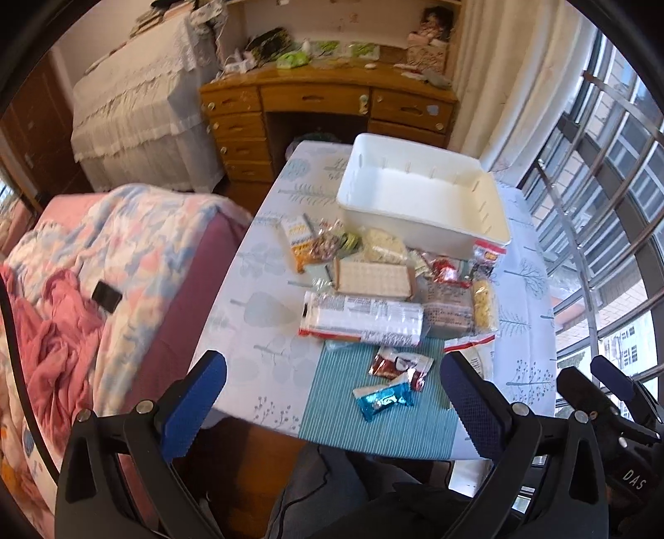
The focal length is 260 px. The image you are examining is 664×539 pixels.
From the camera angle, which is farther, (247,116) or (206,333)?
(247,116)

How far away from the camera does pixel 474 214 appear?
496mm

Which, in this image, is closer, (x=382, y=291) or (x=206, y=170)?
(x=382, y=291)

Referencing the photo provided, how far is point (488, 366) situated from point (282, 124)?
1.383 m

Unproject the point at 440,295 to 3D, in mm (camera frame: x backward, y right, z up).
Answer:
(-366, 169, -22)

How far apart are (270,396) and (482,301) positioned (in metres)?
0.352

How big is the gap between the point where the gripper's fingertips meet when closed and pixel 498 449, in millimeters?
95

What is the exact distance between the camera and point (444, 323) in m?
0.347

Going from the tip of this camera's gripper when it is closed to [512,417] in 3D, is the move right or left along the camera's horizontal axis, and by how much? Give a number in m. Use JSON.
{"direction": "right", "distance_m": 0.061}

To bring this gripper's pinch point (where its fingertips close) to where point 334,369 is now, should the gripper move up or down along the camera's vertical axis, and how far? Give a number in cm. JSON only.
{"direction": "down", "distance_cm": 9.4}

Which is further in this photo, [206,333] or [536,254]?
[536,254]

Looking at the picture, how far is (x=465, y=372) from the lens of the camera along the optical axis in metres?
0.088

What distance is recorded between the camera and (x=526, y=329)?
370 millimetres

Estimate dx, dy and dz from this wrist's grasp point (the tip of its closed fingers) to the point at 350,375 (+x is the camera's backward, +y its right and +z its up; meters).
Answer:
(-0.221, 0.029, -0.103)

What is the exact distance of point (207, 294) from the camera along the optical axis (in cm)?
69.3

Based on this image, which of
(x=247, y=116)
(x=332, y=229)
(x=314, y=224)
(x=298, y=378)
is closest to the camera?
(x=298, y=378)

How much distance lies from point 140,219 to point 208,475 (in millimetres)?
1043

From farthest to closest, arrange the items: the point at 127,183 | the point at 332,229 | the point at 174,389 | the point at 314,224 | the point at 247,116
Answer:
the point at 127,183 > the point at 247,116 > the point at 314,224 > the point at 332,229 > the point at 174,389

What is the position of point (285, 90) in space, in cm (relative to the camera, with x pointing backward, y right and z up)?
(-85.6, -19.2, 81.5)

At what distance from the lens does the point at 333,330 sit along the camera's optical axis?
0.325 meters

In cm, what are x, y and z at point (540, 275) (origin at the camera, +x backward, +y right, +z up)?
(-42.3, 46.3, 1.2)

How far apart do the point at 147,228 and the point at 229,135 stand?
2.494ft

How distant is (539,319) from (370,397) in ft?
1.222

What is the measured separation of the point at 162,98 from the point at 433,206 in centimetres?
133.2

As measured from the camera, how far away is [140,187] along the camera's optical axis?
0.778m

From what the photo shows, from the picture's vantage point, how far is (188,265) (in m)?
0.598

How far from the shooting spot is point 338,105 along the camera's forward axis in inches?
34.98
